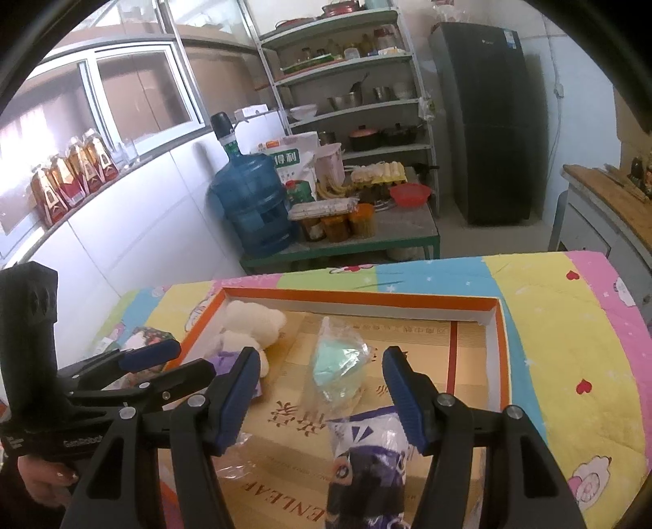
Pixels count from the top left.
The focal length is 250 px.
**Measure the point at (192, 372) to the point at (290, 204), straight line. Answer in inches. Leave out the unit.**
36.5

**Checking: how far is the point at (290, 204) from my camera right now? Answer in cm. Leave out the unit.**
97.6

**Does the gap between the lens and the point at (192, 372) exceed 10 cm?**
yes

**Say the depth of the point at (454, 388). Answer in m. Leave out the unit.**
0.157

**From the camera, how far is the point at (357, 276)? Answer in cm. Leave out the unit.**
29.1

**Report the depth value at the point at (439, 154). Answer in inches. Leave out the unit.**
65.3

